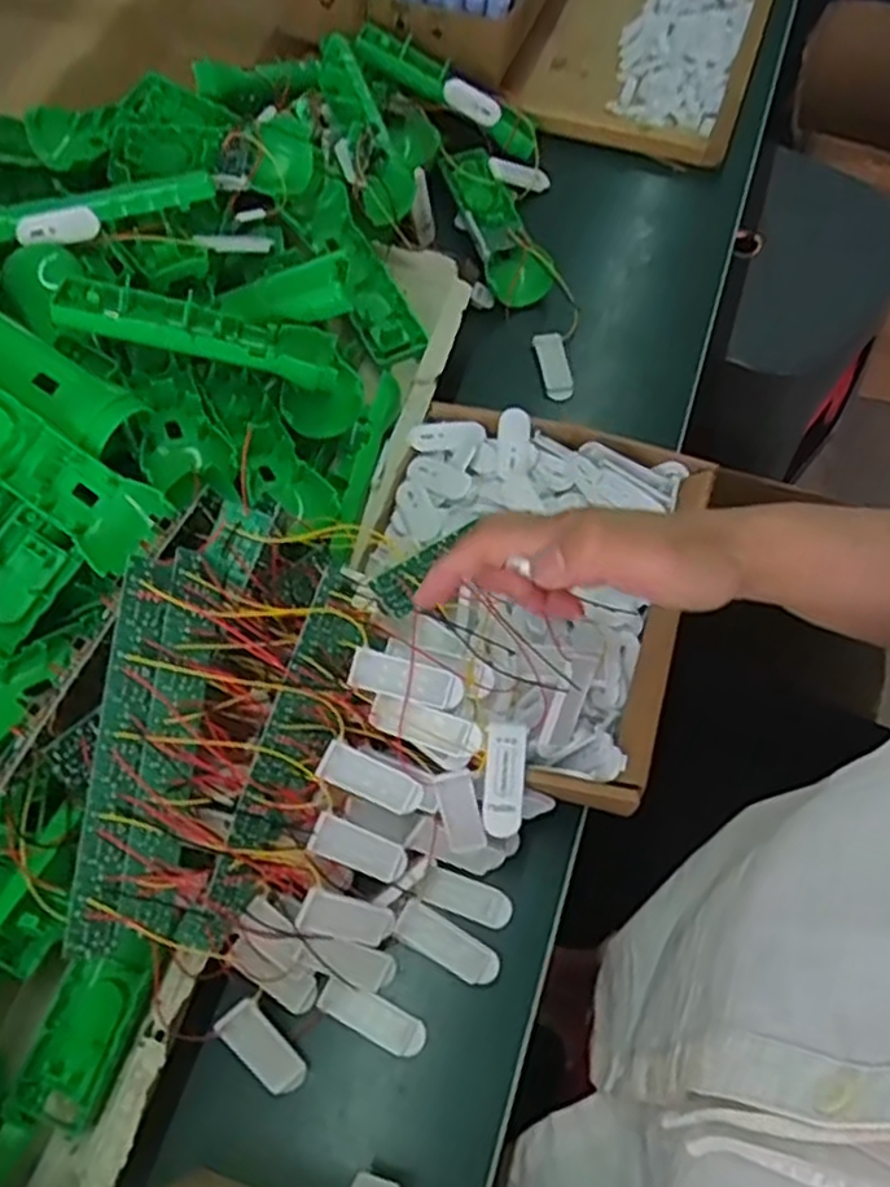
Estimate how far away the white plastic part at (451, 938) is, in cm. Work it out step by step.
Opposite edges: (398, 915), (497, 976)
Real size ≈ 6.4 cm
Size in pixels = sqrt((497 - 398)^2 + (976 - 915)^2) = 116 px
Focal length ≈ 860 px
Depth = focal length * real size / size in pixels = 860 * 6.4 / 116 = 47.4 cm
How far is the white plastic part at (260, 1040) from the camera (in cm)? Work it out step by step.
Opposite edges: (229, 1009), (297, 1088)
Real size ≈ 5.4 cm
Size in pixels = sqrt((297 - 229)^2 + (1088 - 1009)^2) = 104 px
Depth = focal length * real size / size in pixels = 860 * 5.4 / 104 = 44.7 cm
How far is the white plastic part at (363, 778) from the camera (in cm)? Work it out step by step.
Opposite edges: (322, 757), (422, 802)
Real size ≈ 5.8 cm
Size in pixels = sqrt((422 - 322)^2 + (802 - 757)^2) = 110 px
Depth = focal length * real size / size in pixels = 860 * 5.8 / 110 = 45.3 cm
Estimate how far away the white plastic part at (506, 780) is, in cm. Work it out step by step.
Opposite edges: (507, 722), (500, 839)
Real size ≈ 6.1 cm
Size in pixels = sqrt((507 - 500)^2 + (839 - 722)^2) = 117 px
Depth = focal length * real size / size in pixels = 860 * 6.1 / 117 = 44.8 cm
